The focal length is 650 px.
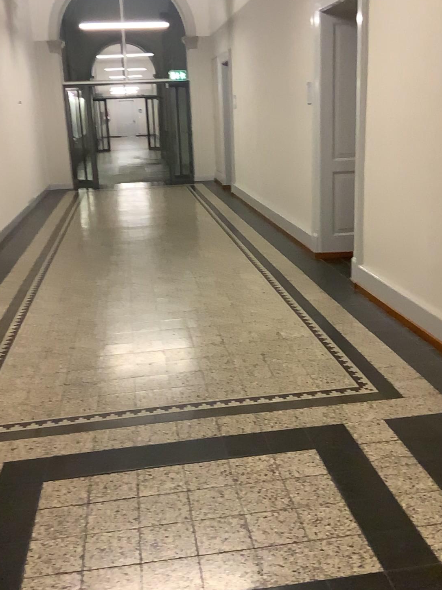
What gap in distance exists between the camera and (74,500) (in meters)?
2.66

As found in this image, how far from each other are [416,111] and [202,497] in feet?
8.98

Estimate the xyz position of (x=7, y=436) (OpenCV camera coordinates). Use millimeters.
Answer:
(-1036, 680, 3189)

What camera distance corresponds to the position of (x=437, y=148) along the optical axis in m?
3.78

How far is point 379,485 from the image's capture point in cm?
268

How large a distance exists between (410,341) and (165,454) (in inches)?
75.6

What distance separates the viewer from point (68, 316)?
15.9ft

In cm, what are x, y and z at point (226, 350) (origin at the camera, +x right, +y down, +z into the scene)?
(4, 35, 411)

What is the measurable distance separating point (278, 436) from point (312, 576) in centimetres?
95

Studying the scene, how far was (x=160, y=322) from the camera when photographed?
464 centimetres

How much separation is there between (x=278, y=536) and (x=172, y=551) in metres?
0.39

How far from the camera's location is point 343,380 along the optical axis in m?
3.65

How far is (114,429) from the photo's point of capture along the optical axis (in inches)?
127

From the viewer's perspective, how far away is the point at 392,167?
176 inches

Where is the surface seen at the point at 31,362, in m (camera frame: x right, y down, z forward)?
(-1.18, 0.42, 4.06)

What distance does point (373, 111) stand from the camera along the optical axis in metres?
4.64

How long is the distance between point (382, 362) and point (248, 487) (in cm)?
148
